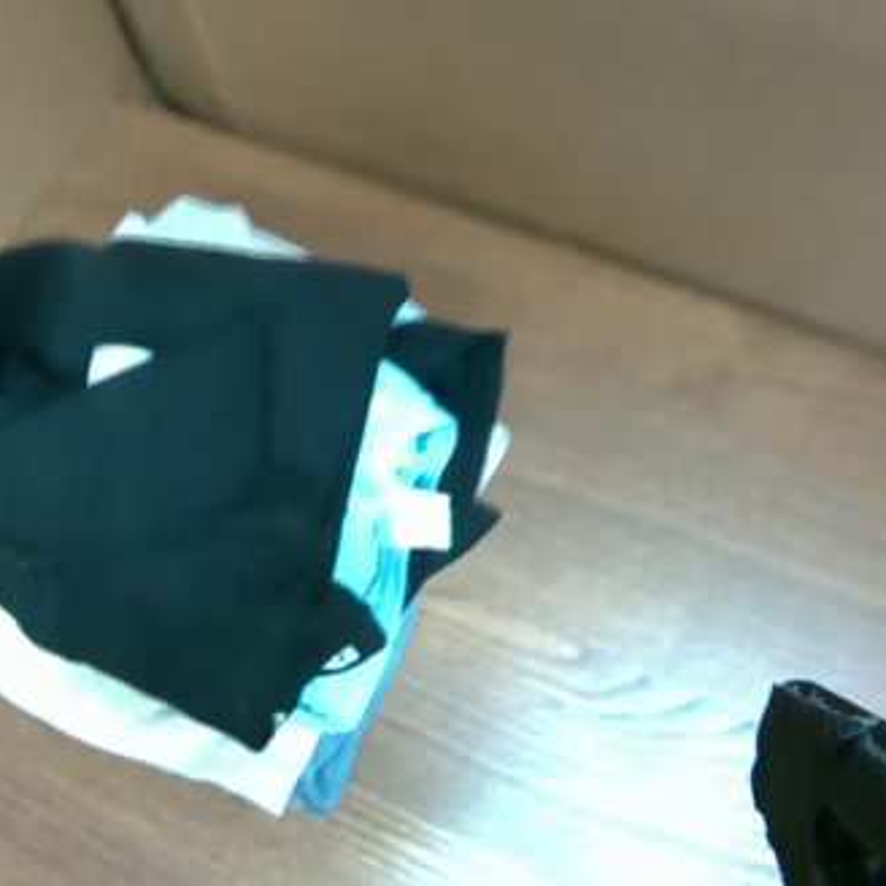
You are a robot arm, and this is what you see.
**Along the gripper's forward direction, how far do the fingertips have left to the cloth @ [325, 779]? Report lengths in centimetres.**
About 25.4 centimetres, forward only.

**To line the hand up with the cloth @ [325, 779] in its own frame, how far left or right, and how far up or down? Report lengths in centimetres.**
It's 0.9 centimetres left and 30.7 centimetres down.

